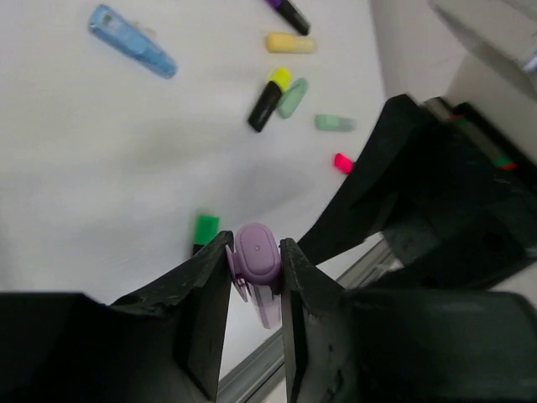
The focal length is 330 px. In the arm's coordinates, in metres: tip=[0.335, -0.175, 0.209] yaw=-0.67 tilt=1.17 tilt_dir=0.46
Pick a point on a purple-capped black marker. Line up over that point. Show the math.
Purple-capped black marker: pixel (297, 18)
Spot straight below the gripper: (101, 238)
Gap right in the picture: about 0.248 m
Gap up in the picture: about 0.326 m
Picture right, in the arm's axes = (cos(yaw), sin(yaw)) = (cos(-0.67), sin(-0.67)) = (0.784, -0.621)
Picture up, in the arm's axes = (-sin(yaw), cos(yaw)) = (0.621, 0.784)
Move = gap right * picture right + gap up * picture up = 0.248 * (0.784, -0.621) + 0.326 * (0.621, 0.784) = (0.397, 0.102) m
New position = tip + move = (0.335, -0.175) + (0.397, 0.102) = (0.732, -0.073) m
Distance to move = sqrt(0.397^2 + 0.102^2) = 0.410 m
Already lined up (within 0.02 m)? 0.410 >= 0.02, so no
